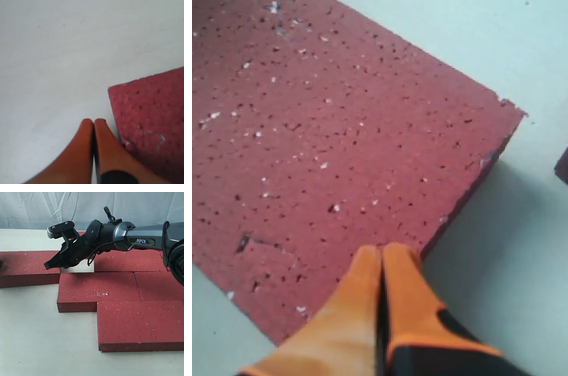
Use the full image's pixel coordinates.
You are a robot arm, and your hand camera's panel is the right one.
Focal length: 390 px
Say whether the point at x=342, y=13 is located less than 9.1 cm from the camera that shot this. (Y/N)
N

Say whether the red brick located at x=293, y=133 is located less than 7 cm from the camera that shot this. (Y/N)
N

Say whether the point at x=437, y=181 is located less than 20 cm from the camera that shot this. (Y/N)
Y

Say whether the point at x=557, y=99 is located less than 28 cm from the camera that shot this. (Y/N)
Y

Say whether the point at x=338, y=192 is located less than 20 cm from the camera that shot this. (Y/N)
Y

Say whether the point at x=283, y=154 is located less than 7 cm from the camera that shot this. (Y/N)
N

